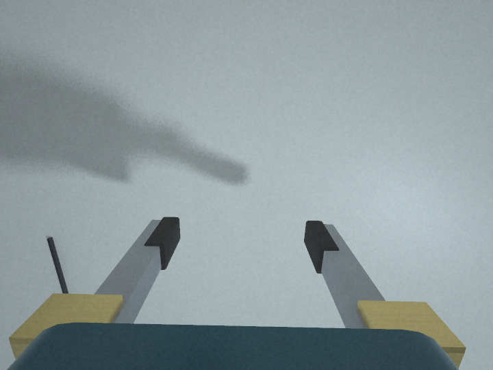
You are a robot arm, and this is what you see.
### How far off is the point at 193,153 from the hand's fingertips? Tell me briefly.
I estimate 77 mm.

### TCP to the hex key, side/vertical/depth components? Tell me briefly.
Head 154 mm left, 58 mm down and 47 mm forward.

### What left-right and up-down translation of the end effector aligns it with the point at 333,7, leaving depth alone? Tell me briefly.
Correction is 60 mm right and 131 mm up.

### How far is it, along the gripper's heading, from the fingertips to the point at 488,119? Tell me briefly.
Around 63 mm to go.

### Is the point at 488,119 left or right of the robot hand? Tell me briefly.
right

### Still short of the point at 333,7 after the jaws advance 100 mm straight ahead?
No.

